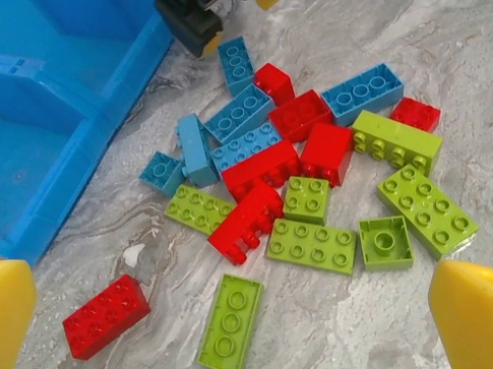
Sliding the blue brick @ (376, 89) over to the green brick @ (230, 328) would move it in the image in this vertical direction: down.
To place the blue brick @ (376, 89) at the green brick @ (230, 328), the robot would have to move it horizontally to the left in the image.
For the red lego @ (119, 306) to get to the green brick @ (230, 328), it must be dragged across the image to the right.
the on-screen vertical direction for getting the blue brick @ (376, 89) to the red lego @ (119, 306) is down
